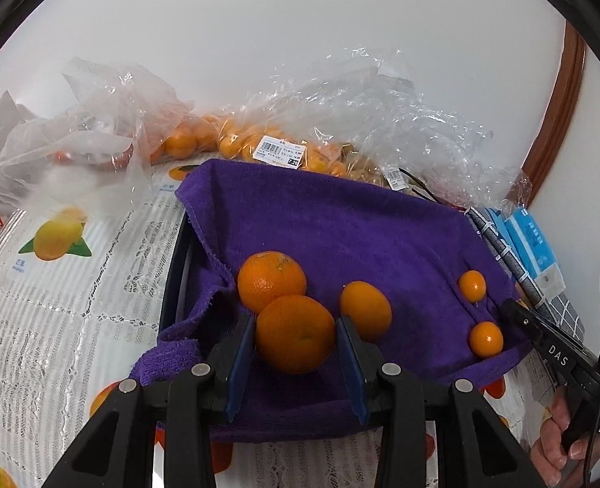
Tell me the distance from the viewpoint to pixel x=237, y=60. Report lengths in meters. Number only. 0.287
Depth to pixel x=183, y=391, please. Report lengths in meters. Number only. 0.060
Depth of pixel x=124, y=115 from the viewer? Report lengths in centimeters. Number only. 13.9
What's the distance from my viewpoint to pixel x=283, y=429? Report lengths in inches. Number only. 3.2
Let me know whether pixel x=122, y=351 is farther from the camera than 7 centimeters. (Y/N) Y
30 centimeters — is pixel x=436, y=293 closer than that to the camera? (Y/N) Y
